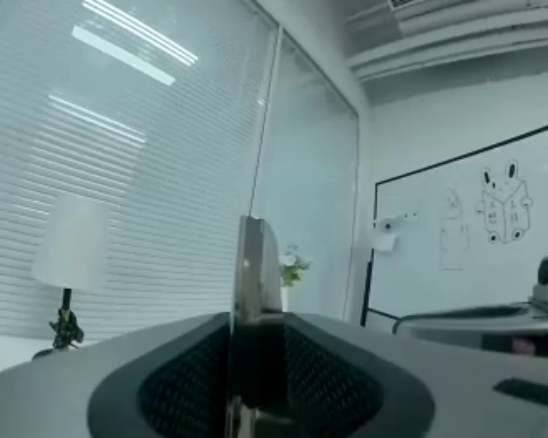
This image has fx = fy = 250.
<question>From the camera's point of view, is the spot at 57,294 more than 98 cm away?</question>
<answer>No</answer>
